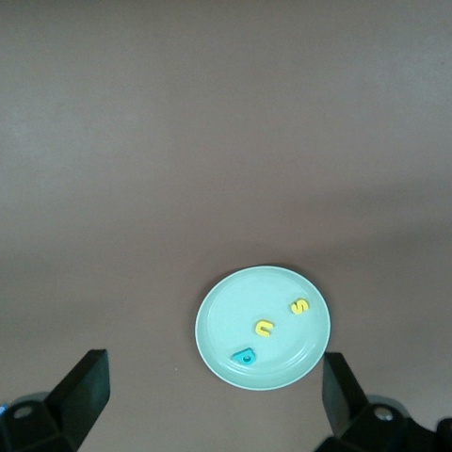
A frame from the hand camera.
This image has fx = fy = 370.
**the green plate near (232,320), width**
7.8 inches

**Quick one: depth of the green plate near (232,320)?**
21.5 inches

